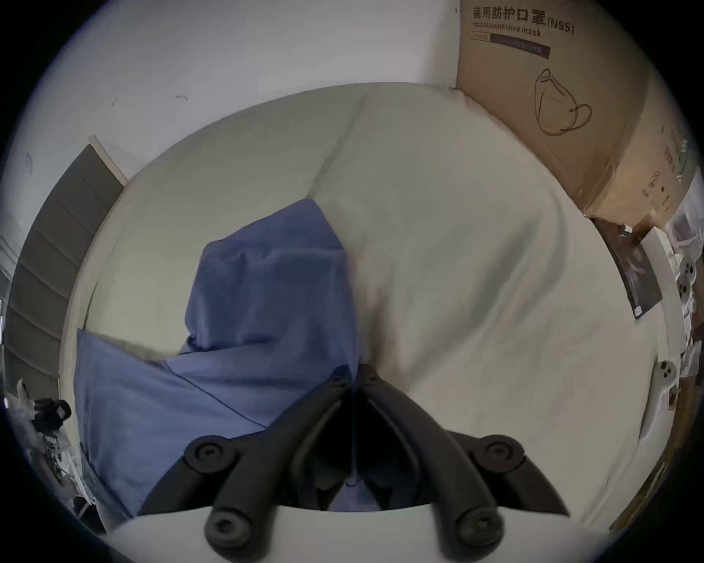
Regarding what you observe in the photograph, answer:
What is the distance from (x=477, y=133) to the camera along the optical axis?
24.2 cm

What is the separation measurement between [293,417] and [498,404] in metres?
0.128

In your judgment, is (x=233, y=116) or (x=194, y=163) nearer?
(x=194, y=163)

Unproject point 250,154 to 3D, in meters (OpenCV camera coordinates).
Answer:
(-0.161, -0.202, 0.265)

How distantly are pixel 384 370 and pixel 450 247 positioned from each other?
0.106m

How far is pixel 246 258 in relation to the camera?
156mm

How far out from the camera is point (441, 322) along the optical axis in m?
0.129

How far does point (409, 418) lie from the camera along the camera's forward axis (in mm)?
61

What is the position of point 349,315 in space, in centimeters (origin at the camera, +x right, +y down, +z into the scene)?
(-0.1, 2.2, 13.5)

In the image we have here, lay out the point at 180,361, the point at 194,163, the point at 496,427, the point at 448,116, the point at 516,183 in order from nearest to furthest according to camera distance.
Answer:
the point at 496,427, the point at 180,361, the point at 516,183, the point at 448,116, the point at 194,163

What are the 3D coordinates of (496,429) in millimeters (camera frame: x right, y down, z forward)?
(95, 97, 92)

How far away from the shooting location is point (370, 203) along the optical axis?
18.1 cm

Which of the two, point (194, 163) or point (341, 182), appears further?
point (194, 163)

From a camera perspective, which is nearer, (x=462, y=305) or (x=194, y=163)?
(x=462, y=305)

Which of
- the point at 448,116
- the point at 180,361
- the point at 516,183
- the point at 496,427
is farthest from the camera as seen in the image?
the point at 448,116

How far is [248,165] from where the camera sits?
0.248 m

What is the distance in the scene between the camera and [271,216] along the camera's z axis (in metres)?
0.175

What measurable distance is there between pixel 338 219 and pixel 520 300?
6.51 inches

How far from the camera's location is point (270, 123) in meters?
0.325

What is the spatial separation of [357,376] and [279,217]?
0.479ft

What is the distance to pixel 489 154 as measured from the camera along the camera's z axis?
213 mm

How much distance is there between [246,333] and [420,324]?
12.3cm

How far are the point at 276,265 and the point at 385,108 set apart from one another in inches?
14.30
